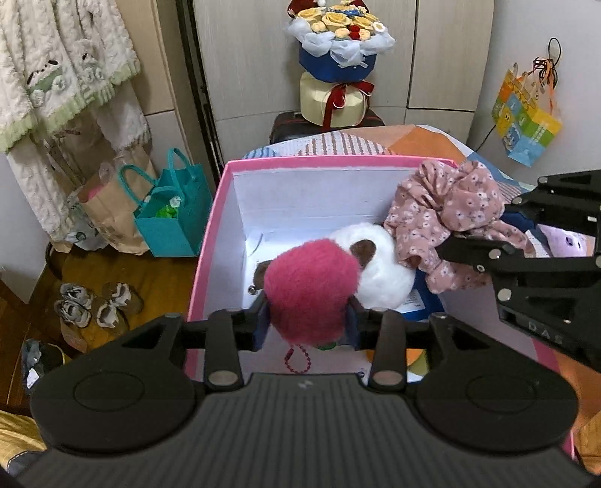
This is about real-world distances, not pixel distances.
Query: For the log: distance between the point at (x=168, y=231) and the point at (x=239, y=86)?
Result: 20.2 inches.
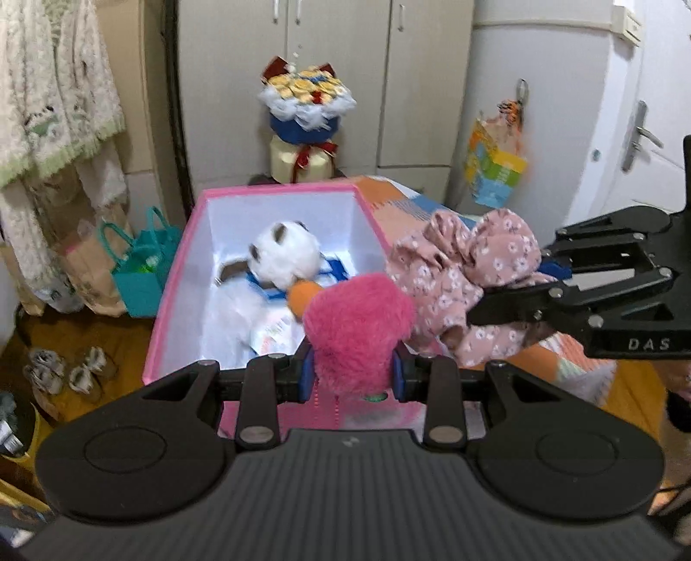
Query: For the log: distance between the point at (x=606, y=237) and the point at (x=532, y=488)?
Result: 6.8 inches.
